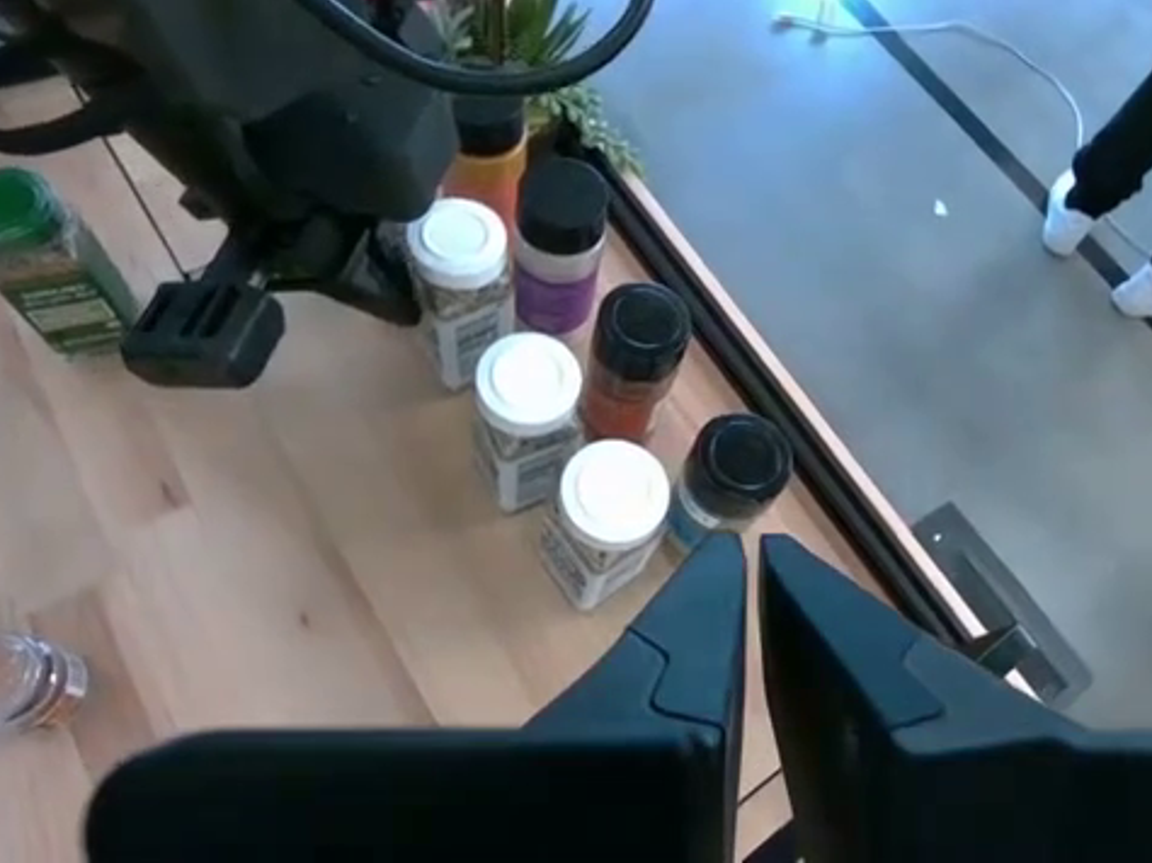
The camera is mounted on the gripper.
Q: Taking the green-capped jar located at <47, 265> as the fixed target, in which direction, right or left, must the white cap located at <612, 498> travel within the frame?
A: Left
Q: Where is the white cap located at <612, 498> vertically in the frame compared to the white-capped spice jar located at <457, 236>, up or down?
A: Down
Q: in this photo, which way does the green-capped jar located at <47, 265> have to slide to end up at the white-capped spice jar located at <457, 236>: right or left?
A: Right
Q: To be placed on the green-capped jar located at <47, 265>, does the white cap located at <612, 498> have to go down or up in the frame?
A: Up
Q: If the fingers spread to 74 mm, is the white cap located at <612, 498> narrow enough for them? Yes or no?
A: Yes
